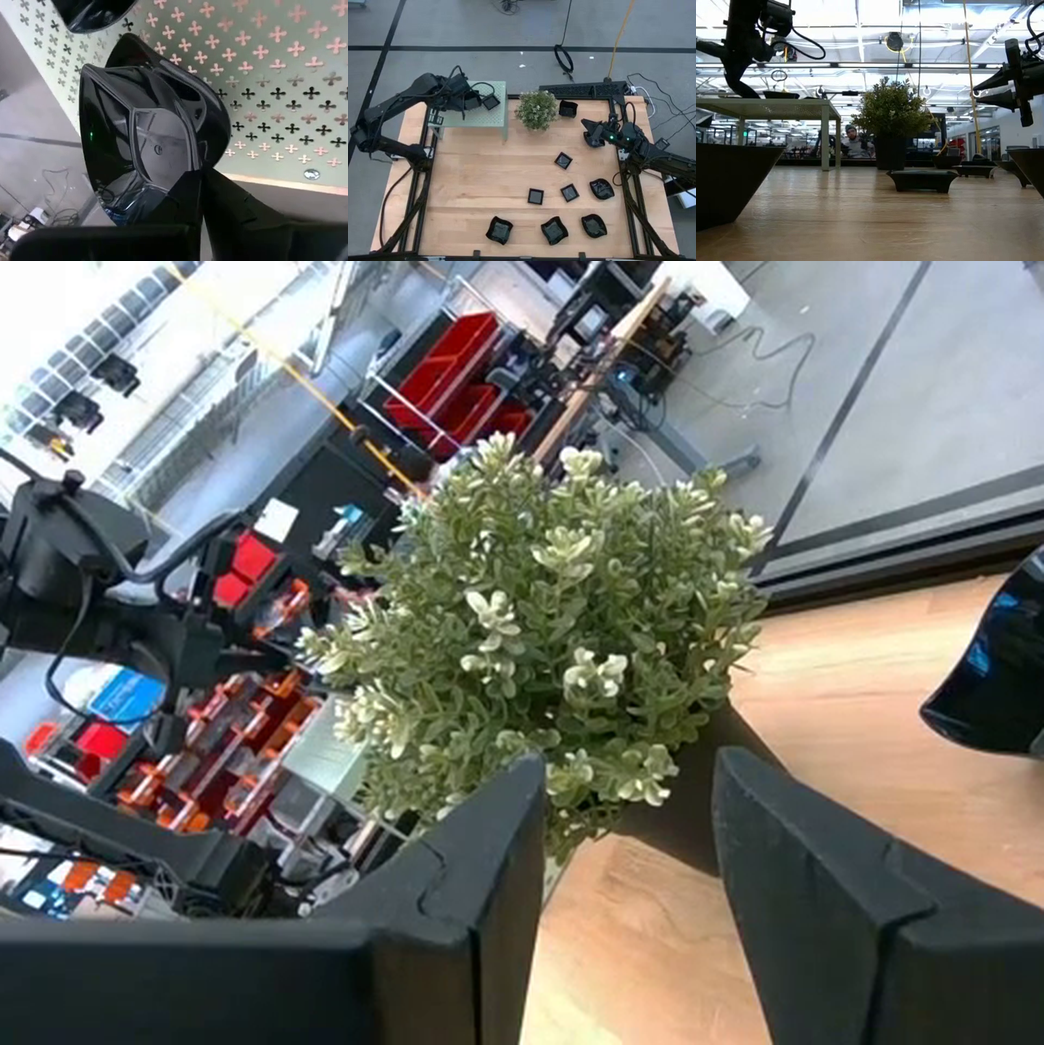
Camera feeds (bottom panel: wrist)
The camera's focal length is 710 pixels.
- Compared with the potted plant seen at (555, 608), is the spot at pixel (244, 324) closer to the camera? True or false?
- false
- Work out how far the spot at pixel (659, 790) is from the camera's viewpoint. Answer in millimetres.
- Depth: 217 millimetres.
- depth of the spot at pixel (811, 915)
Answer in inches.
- Roughly 2.8 inches.
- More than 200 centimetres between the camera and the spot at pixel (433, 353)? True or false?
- true
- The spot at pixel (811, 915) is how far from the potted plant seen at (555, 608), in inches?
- Estimated: 7.1 inches.
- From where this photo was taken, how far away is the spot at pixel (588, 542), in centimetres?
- It's about 23.4 centimetres away.
